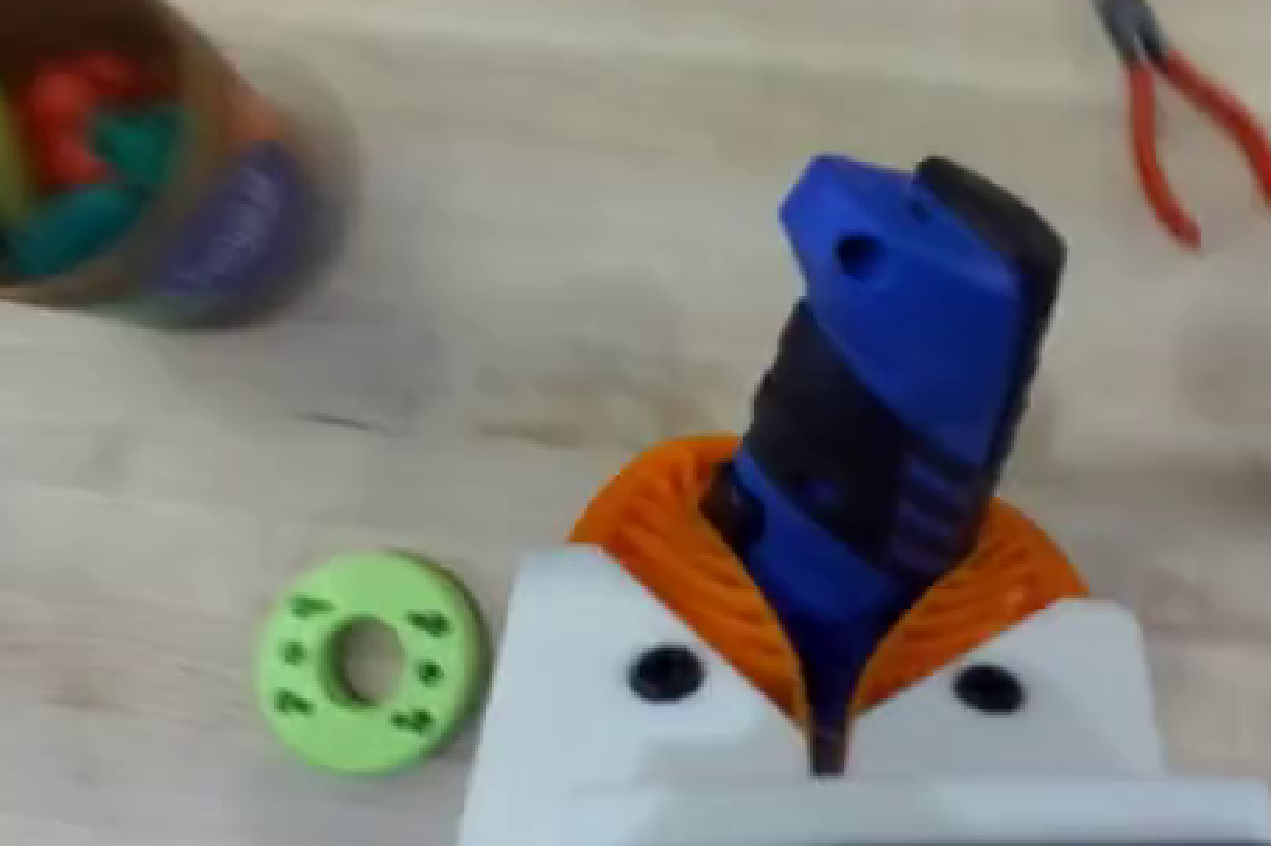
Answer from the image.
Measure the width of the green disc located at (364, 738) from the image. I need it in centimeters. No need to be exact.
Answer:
around 9 cm
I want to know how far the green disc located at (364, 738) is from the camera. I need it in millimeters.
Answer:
around 413 mm
